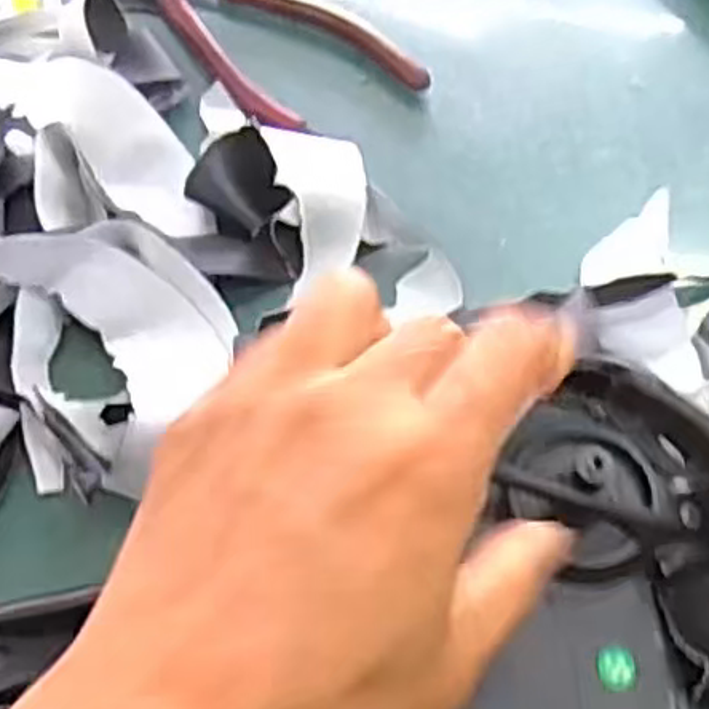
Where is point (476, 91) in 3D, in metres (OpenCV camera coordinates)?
(0.049, -0.105, 0.399)

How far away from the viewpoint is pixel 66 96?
390 mm

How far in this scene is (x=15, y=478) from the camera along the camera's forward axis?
32.9 cm

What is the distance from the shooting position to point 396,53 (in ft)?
1.301

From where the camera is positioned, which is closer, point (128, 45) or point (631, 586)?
point (631, 586)

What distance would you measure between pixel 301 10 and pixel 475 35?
0.244ft

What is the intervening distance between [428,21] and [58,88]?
0.153 metres

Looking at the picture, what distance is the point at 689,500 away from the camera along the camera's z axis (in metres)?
0.277

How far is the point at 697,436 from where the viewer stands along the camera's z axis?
0.282 metres

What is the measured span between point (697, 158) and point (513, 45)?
88 millimetres

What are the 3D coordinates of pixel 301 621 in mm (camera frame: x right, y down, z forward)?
(-9, 45, 167)

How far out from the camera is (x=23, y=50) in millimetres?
412

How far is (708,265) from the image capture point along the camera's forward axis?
0.355 m

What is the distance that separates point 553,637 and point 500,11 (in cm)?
27.1

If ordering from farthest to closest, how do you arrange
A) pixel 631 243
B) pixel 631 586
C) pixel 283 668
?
pixel 631 243 > pixel 631 586 > pixel 283 668

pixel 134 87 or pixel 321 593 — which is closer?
pixel 321 593

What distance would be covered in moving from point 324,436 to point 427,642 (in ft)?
0.137

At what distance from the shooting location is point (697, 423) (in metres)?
0.281

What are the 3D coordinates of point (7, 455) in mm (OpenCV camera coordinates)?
(-114, 33, 331)

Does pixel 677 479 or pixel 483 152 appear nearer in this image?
pixel 677 479

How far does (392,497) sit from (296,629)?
1.13 inches

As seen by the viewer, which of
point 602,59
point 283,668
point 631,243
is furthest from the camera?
point 602,59

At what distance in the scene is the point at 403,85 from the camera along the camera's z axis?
0.401m
